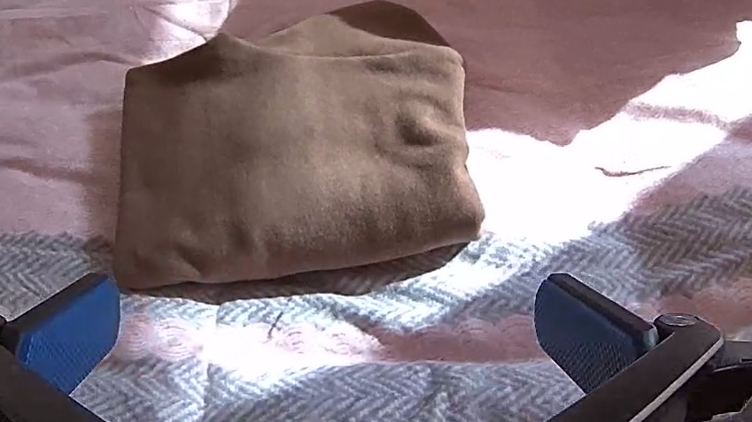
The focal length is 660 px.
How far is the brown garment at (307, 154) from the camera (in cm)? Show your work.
Real size ≈ 23.8 cm
Edge pixels: (118, 181), (466, 132)
Size in the image = sqrt((466 - 118)^2 + (181 - 132)^2) = 351 px
Depth = focal length * real size / size in the image = 660 * 23.8 / 351 = 44.8 cm
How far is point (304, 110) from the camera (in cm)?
44.1
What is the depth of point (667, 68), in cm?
47.1
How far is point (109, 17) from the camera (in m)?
0.582
